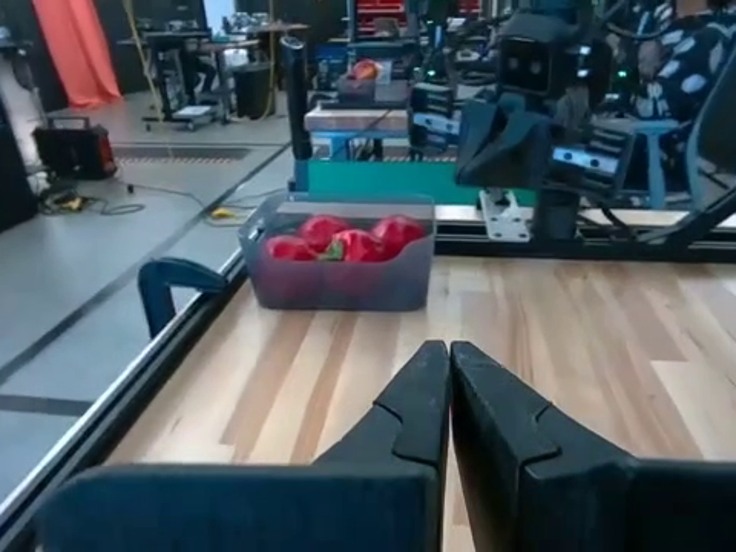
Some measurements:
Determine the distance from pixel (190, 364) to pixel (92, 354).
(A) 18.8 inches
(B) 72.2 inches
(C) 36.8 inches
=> B
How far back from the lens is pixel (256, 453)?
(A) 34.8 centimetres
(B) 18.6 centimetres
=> A
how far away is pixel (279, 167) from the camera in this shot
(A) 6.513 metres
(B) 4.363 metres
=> B
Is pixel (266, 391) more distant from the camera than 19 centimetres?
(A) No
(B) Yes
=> B
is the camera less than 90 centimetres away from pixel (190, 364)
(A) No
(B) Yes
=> B
